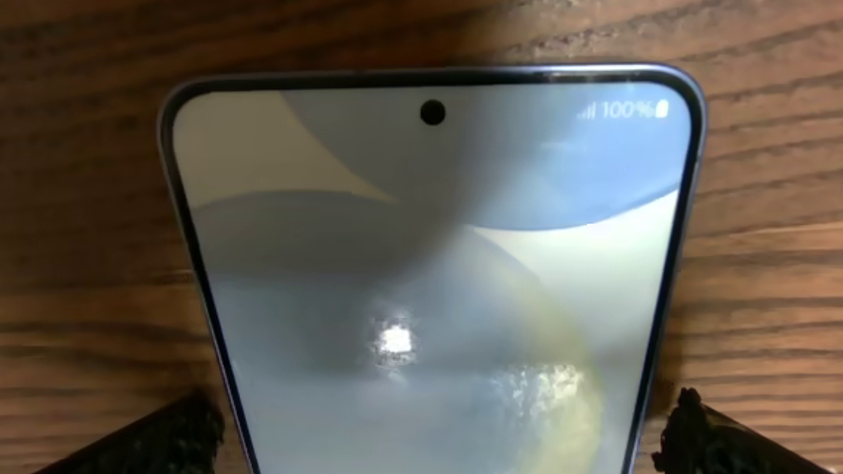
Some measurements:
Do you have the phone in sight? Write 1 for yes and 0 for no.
1

